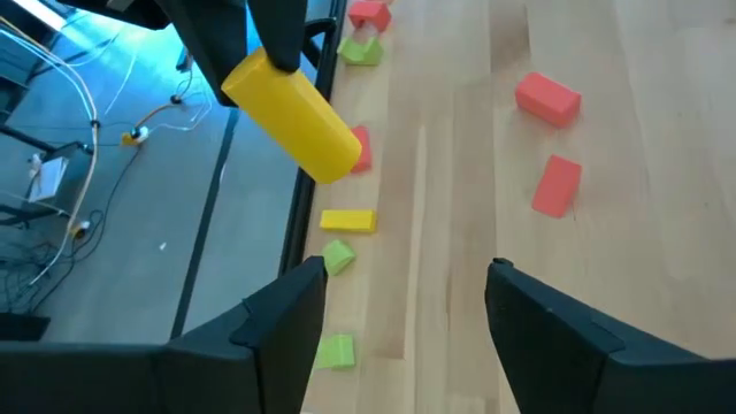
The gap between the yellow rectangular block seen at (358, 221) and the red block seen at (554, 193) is 17.4 cm.
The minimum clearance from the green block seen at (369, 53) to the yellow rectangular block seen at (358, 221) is 24.4 cm.
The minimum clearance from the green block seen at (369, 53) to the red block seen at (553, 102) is 23.1 cm.
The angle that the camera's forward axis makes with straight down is 36 deg.
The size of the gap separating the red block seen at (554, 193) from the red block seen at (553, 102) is 5.5 cm.
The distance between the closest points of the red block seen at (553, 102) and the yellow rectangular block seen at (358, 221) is 20.4 cm.
